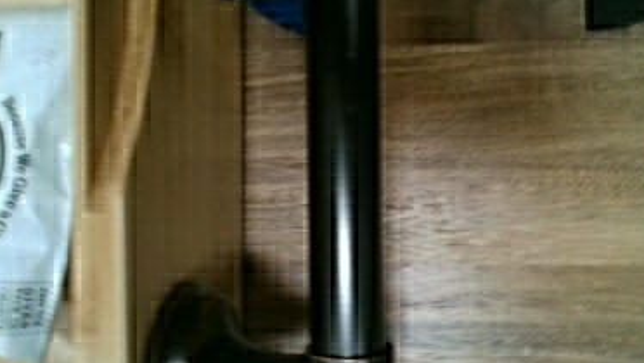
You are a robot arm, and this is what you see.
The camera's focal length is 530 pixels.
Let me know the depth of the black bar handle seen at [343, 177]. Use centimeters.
That's 14.3 centimeters.
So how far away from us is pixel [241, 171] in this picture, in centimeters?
It's roughly 22.1 centimeters from the lens.
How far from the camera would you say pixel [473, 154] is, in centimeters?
It's roughly 20.7 centimeters from the lens.
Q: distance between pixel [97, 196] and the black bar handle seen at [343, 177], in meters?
My estimate is 0.060 meters.
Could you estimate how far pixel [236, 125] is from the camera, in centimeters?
It's about 20.9 centimeters away.
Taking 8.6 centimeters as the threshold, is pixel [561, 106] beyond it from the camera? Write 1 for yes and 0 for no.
1
